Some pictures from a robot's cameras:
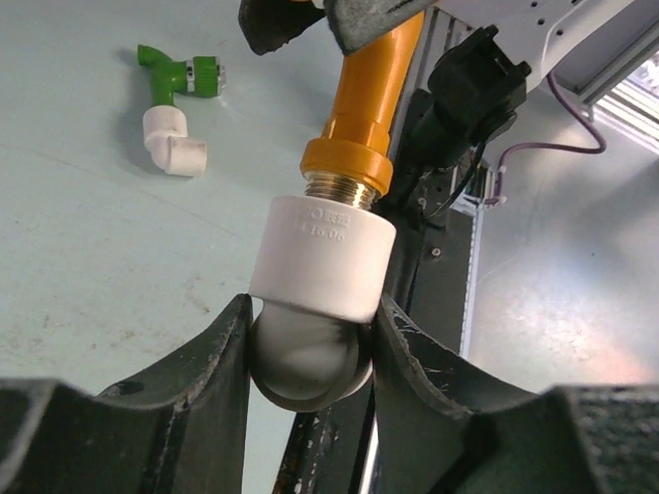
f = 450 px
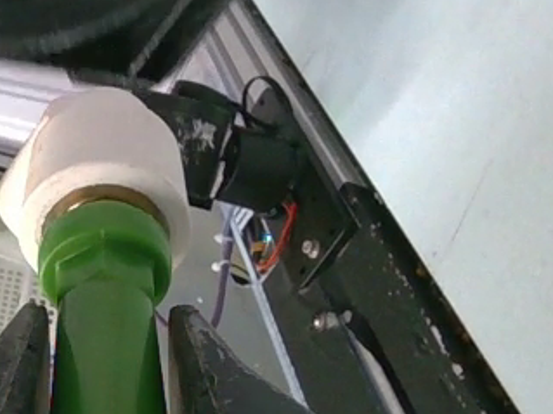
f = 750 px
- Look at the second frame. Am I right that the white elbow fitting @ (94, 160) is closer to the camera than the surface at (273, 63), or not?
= Yes.
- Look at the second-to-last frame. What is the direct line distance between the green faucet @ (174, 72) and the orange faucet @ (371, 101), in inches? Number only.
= 13.9
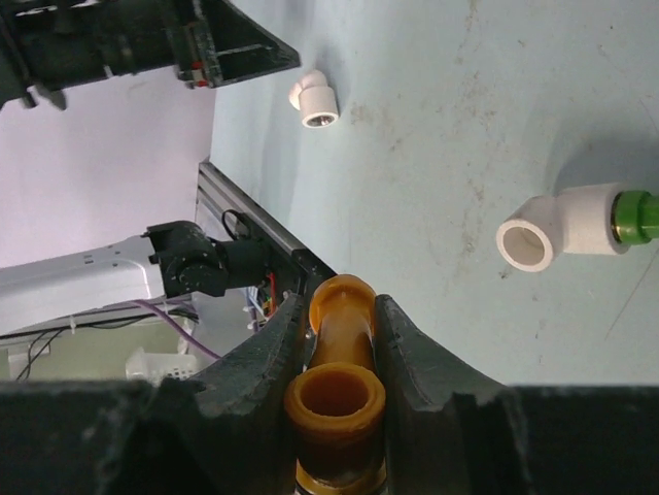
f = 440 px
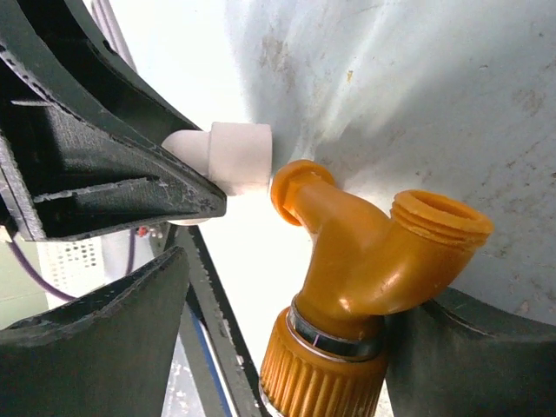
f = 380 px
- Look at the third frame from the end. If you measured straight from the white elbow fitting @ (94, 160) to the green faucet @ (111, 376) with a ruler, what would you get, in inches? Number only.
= 2.1
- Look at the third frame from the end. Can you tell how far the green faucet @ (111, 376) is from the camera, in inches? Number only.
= 4.5
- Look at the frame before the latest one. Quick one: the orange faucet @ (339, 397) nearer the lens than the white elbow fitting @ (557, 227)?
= Yes.
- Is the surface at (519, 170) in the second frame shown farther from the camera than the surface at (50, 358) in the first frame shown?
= Yes.
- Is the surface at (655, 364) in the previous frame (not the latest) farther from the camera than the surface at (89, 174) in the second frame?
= Yes.
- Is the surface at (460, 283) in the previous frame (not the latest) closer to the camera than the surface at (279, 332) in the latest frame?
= No.
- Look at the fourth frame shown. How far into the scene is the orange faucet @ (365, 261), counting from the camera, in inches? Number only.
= 3.7
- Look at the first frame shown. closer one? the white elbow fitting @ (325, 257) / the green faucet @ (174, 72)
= white elbow fitting
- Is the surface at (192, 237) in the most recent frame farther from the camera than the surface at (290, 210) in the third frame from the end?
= No.
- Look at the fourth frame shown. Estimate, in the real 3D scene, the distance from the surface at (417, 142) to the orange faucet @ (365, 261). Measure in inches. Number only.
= 2.2
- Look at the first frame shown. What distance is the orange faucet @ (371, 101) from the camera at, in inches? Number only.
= 5.0
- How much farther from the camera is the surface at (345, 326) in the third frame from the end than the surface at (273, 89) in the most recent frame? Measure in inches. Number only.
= 13.2
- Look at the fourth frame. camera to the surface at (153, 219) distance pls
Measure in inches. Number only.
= 6.8
